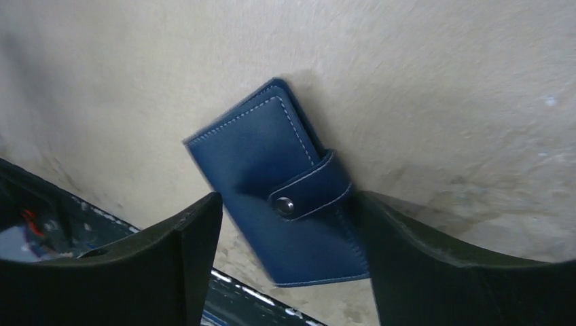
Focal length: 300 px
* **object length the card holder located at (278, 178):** 0.109 metres
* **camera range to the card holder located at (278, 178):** 0.150 metres
